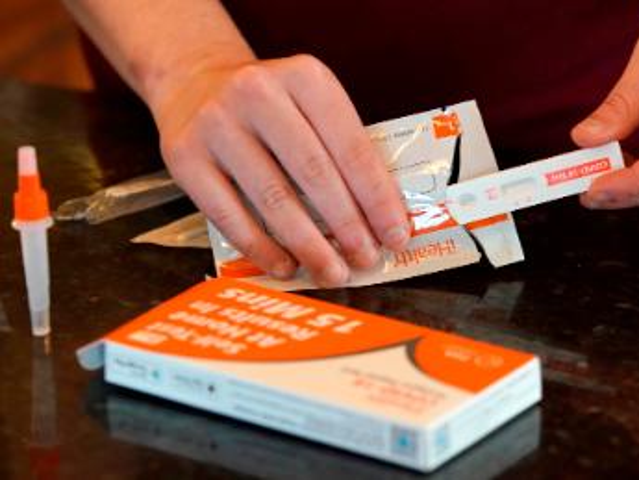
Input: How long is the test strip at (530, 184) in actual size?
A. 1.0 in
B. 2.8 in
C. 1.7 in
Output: B
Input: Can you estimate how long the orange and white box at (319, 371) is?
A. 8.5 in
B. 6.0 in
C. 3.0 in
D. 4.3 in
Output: B
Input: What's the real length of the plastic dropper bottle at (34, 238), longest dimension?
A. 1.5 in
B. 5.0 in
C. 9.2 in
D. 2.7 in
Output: D
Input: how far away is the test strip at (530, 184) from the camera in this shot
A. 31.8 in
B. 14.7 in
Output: A
